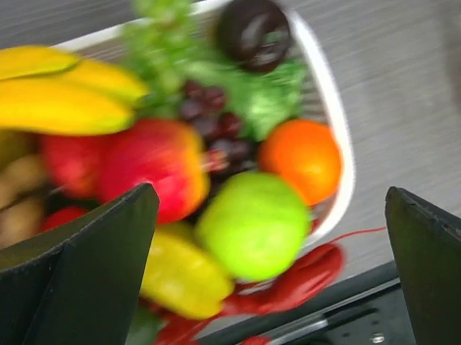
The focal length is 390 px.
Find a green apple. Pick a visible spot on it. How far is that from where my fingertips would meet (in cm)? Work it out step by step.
Where the fingertips would meet: pixel (272, 191), depth ≈ 14.9 cm
Green apple: pixel (253, 227), depth ≈ 25.7 cm
Forward = object depth - fingertip depth = 25.7 - 14.9 = 10.8 cm
Right of the fingertips ≈ -1.5 cm
Down from the fingertips ≈ 3.8 cm
Total distance = sqrt(forward^2 + right^2 + down^2) = sqrt(10.8^2 + (-1.5)^2 + 3.8^2) = 11.5 cm
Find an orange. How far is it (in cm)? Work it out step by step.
Pixel: (298, 152)
Edge pixels: (272, 131), (338, 182)
Size in pixels = sqrt((338 - 272)^2 + (182 - 131)^2) = 83 px
Physical size ≈ 7.1 cm
Distance from the camera = focal length * physical size / size in pixels = 390 * 7.1 / 83 = 33.4 cm
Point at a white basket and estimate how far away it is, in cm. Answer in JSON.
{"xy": [323, 107], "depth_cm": 35.9}
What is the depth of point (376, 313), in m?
0.49
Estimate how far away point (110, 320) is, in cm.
10.5
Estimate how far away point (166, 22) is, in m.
0.27
